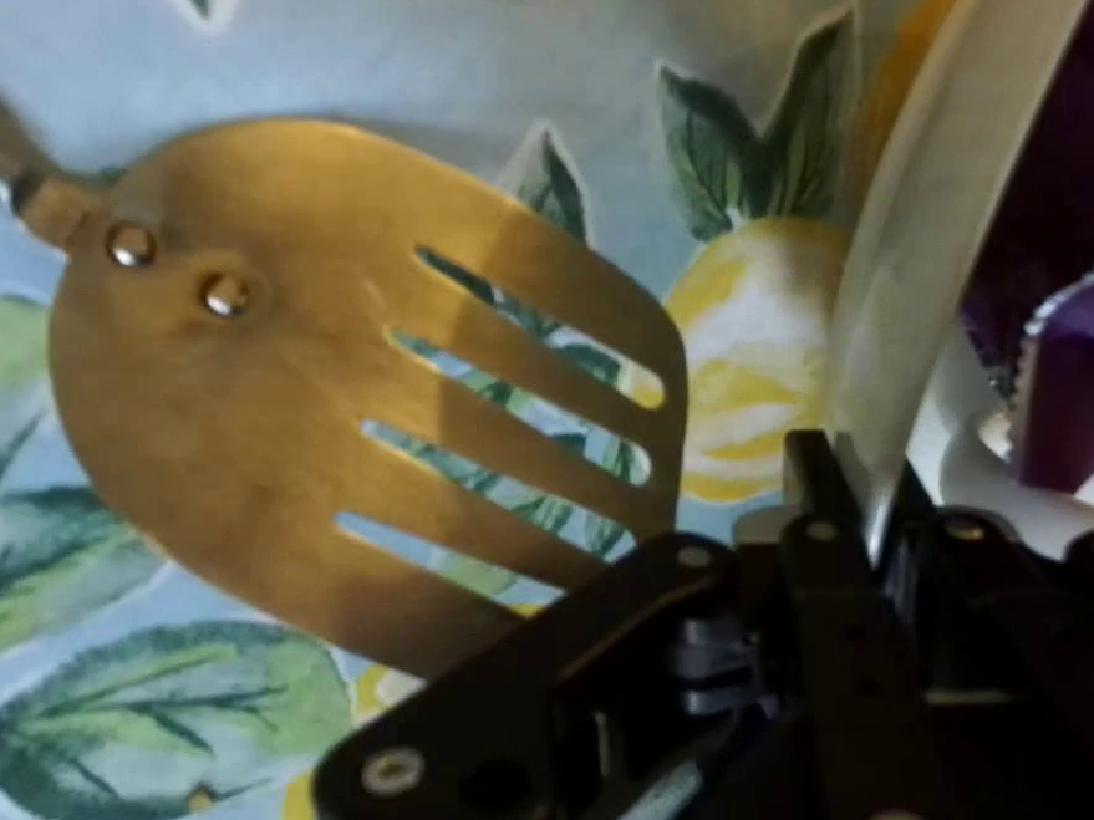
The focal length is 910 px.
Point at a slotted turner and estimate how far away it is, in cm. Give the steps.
Position in the image: (247, 291)
Opposite edges: (152, 537), (365, 132)
Span in pixels = √((365 - 152)² + (537 - 132)²) = 458 px
Actual span ≈ 6.2 cm
Depth = focal length · actual span / span in pixels = 910 · 6.2 / 458 = 12.3 cm
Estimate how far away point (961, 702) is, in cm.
9.7
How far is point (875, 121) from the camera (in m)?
0.208
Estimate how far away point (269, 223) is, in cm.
11.9
